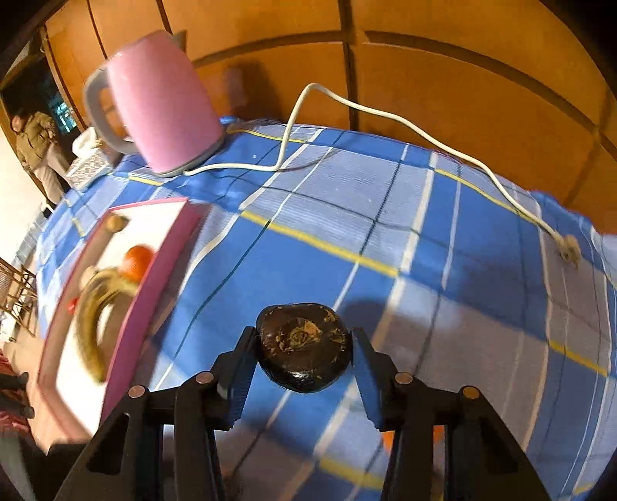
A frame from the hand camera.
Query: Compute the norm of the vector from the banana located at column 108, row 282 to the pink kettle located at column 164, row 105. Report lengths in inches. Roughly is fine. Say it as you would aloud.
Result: ten inches
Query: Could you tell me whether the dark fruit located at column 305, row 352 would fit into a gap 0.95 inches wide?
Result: no
